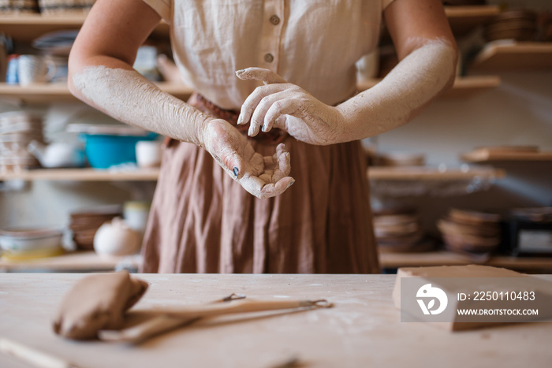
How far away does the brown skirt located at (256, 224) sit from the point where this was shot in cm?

Approx. 80.9 centimetres

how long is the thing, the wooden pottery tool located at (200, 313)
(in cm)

Approx. 26.4 centimetres

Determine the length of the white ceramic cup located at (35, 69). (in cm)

Approx. 11.1 centimetres

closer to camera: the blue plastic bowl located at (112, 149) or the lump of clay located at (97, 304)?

The lump of clay

